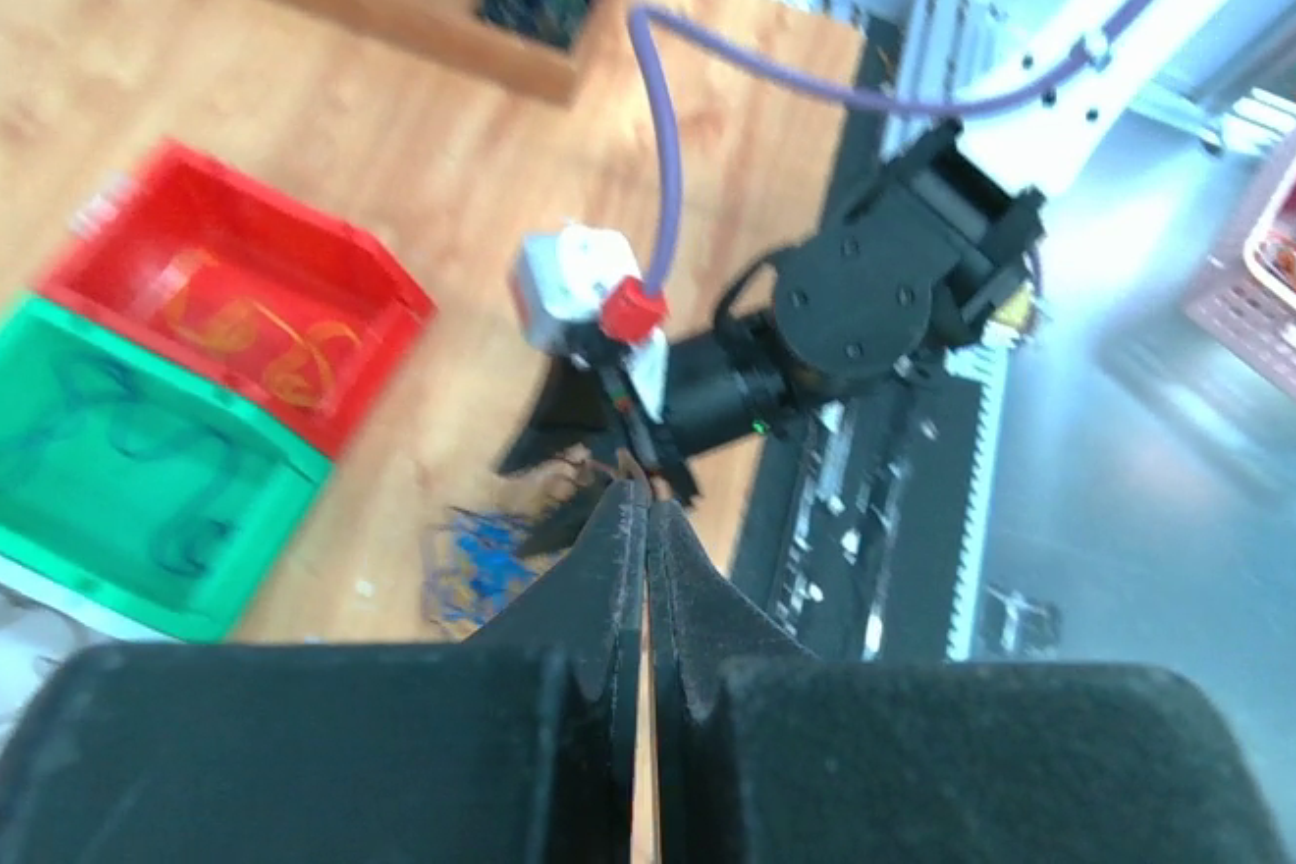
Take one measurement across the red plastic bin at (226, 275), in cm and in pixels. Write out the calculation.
Actual size ~ 18.2 cm
Opposite edges: (110, 210), (393, 370)
Apparent size = sqrt((393 - 110)**2 + (370 - 210)**2) = 325 px
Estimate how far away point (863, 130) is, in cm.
70.9
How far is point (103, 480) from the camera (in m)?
0.50
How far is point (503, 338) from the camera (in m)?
0.58
